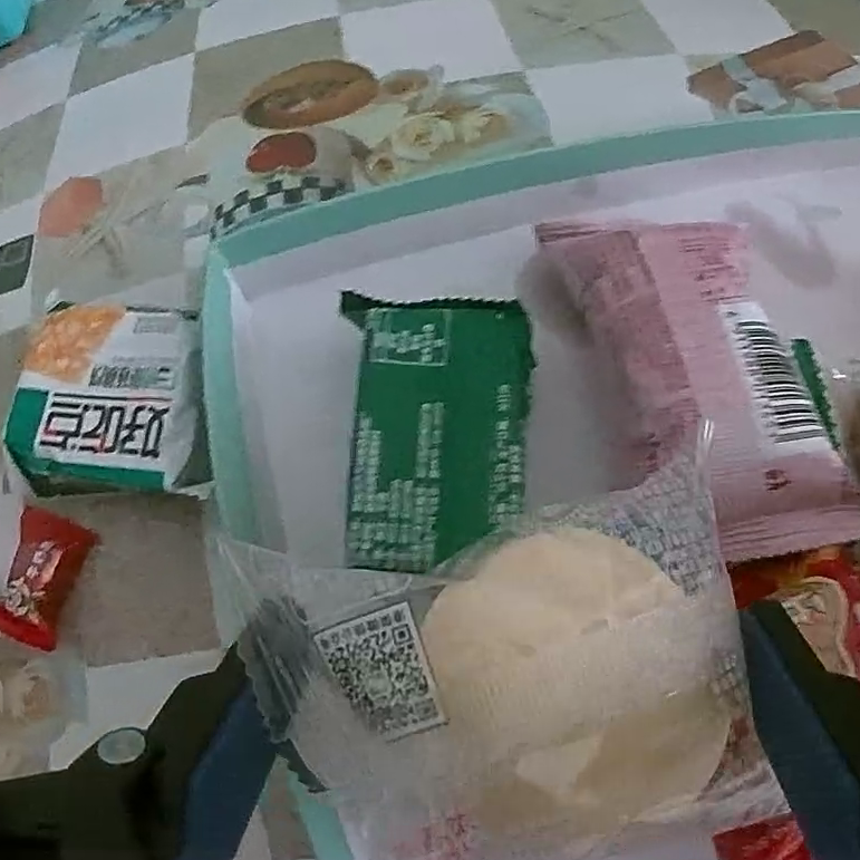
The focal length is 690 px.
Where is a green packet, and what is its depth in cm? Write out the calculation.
Pixel: (447, 365)
Endpoints: (353, 433), (525, 429)
Size in the image = √((525 − 353)² + (433 − 429)²) = 172 px
Actual size ≈ 4.0 cm
Depth = focal length × actual size / size in the image = 690 × 4.0 / 172 = 16.0 cm
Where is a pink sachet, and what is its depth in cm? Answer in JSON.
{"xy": [664, 300], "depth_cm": 16.0}
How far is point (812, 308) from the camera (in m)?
0.20
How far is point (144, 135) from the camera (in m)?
0.22
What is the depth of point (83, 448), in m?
0.16
